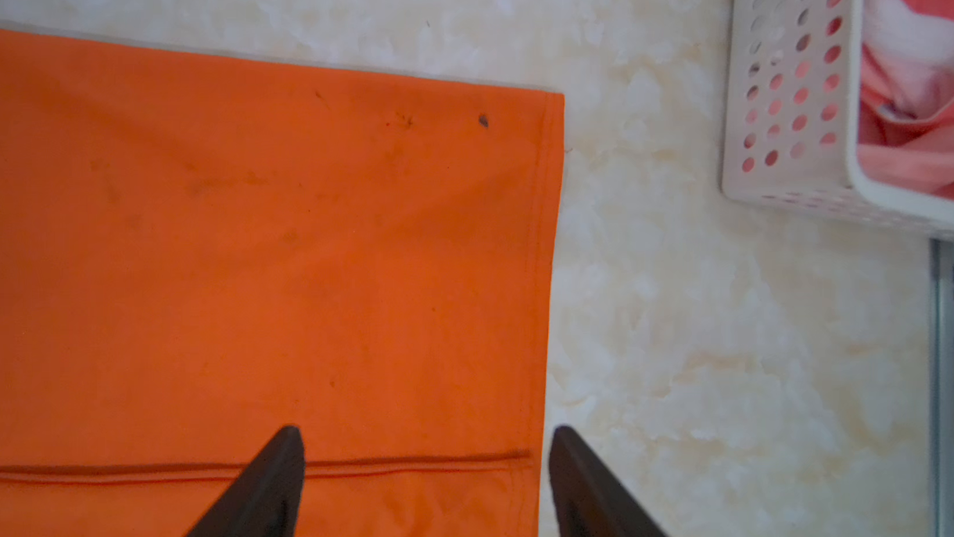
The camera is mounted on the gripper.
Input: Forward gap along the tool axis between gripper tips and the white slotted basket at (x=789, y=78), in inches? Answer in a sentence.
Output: The forward distance from the fingertips along the approach axis to the white slotted basket at (x=789, y=78) is 6.9 inches.
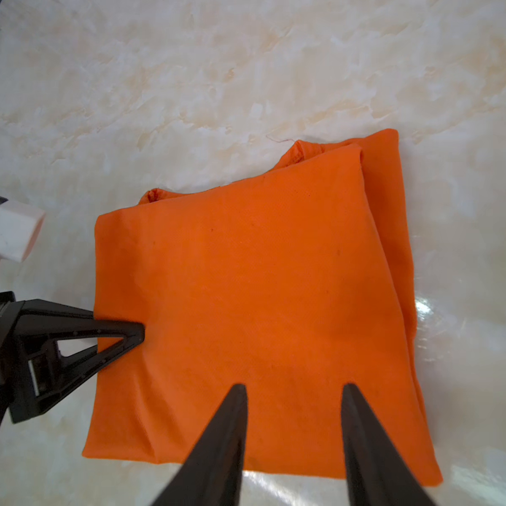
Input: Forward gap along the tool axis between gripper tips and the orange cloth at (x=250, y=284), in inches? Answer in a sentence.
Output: The forward distance from the fingertips along the approach axis to the orange cloth at (x=250, y=284) is 4.3 inches.
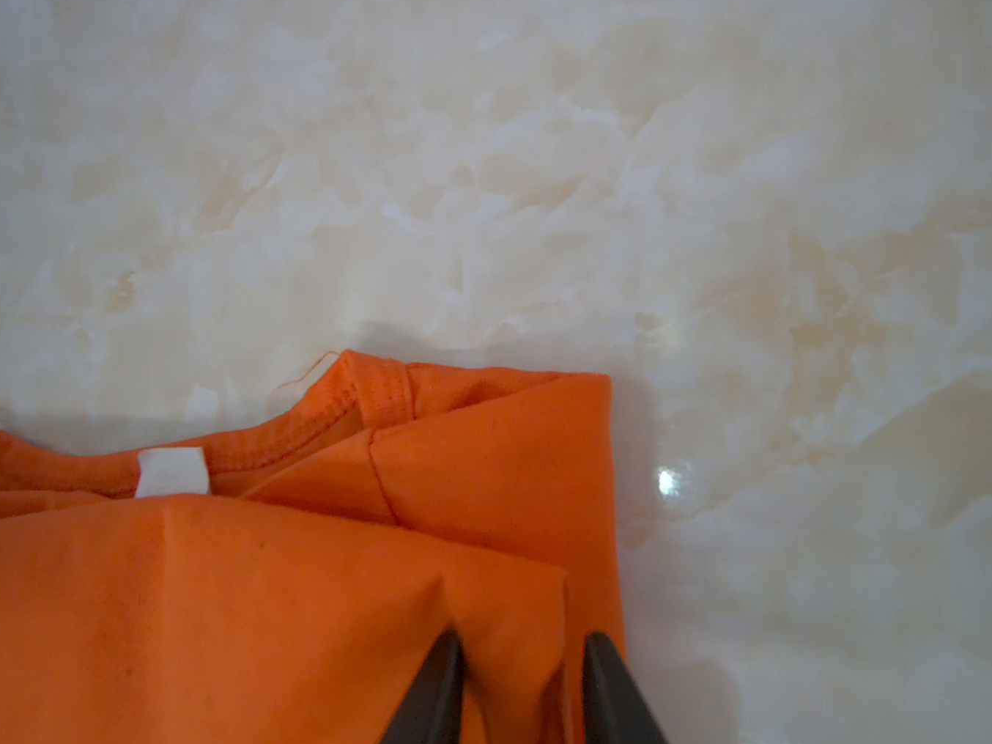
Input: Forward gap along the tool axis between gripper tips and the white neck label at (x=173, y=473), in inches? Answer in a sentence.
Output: The forward distance from the fingertips along the approach axis to the white neck label at (x=173, y=473) is 2.1 inches.
